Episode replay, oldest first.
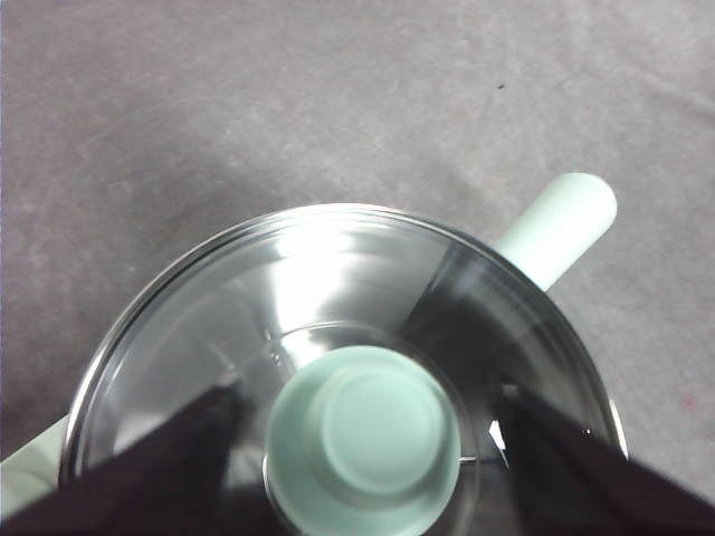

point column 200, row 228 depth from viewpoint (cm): 32.0
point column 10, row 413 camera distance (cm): 26.5
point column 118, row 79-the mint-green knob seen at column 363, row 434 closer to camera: mint-green knob seen at column 363, row 434
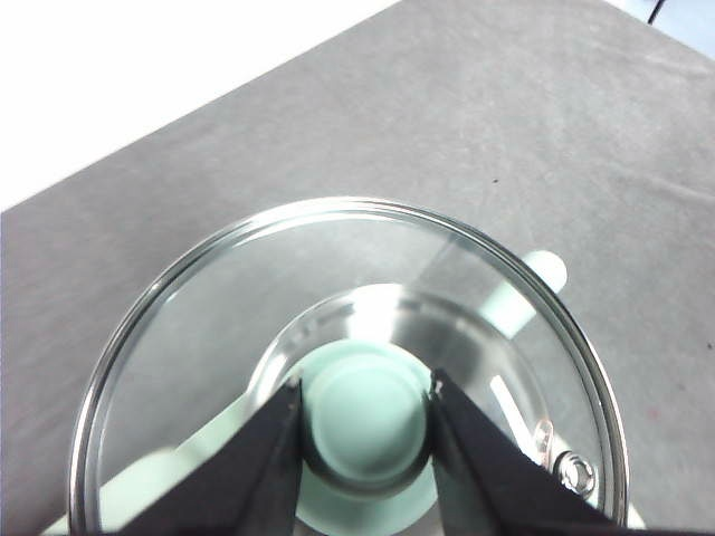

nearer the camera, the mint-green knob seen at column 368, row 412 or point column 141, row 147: mint-green knob seen at column 368, row 412
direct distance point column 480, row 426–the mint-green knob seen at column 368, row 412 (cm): 2.6
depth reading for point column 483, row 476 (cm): 7.8
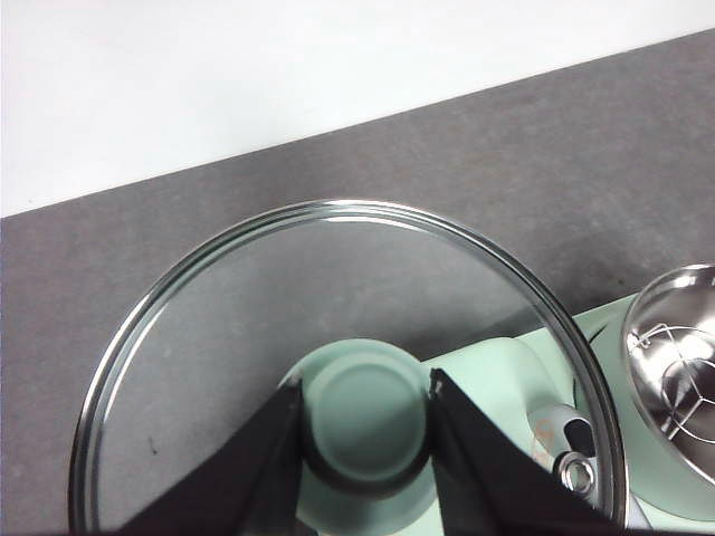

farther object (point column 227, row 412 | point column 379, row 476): point column 227, row 412
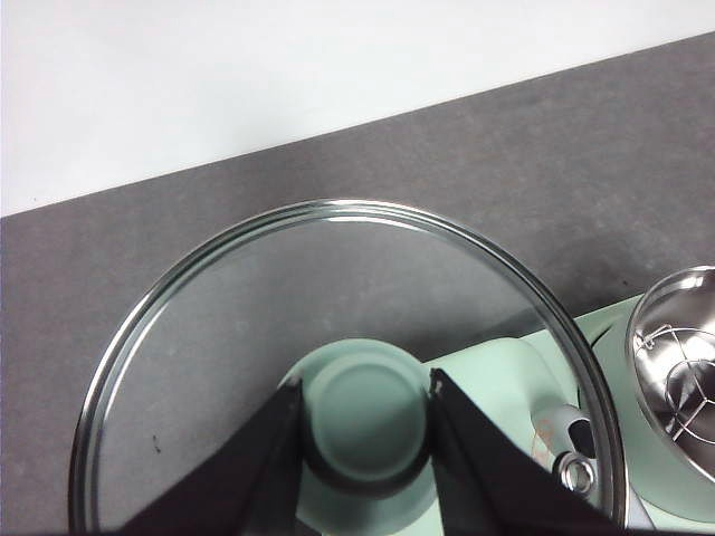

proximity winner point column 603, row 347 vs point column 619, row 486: point column 619, row 486
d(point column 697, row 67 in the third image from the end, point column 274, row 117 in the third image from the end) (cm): 53.7
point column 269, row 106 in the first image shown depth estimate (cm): 36.4
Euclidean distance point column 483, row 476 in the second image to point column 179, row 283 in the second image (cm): 11.6
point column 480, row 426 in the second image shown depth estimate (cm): 9.2
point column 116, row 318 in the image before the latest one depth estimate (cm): 47.8
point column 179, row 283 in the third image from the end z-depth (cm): 16.1
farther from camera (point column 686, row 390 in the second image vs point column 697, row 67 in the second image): point column 697, row 67 in the second image
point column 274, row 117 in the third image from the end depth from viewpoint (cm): 55.6
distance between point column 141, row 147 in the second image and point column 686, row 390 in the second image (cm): 55.5
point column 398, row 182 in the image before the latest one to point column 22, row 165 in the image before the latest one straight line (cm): 37.1
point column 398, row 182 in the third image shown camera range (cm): 55.9
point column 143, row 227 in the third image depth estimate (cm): 52.7
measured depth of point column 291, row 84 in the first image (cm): 37.4
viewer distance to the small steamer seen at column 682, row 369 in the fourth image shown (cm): 37.9
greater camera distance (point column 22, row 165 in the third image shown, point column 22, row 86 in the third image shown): point column 22, row 165 in the third image shown
